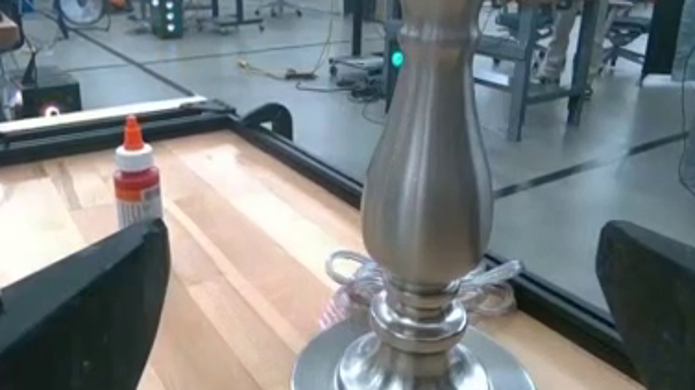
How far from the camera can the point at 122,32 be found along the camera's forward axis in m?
4.769

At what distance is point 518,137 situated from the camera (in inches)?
135.27

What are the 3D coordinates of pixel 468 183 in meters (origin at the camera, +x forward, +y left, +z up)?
(0.259, -0.051, 0.005)

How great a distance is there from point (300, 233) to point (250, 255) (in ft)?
0.187

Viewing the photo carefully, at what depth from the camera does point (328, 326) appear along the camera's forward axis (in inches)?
15.86

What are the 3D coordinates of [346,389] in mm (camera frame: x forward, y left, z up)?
(314, 1, -99)

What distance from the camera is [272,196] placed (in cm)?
62.0

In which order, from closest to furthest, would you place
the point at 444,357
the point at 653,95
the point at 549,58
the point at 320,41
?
the point at 444,357, the point at 549,58, the point at 653,95, the point at 320,41

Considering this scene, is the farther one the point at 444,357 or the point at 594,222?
the point at 594,222

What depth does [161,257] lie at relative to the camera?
10.3 centimetres

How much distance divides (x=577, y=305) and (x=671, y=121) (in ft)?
12.917

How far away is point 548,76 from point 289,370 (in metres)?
3.715

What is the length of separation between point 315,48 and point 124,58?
4.785ft

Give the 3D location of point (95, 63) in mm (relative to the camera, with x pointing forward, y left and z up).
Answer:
(4322, 1881, 976)

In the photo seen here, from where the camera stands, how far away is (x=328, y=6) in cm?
515.9

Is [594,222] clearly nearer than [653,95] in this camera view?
Yes

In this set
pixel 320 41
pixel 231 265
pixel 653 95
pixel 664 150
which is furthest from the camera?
pixel 320 41

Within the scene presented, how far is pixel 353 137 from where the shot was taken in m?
3.017

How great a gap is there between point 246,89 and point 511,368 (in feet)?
11.919

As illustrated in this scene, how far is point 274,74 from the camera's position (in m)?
4.175

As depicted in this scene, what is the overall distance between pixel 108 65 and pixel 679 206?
3708mm

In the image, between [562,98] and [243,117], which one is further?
[562,98]

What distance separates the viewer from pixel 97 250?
0.294 feet
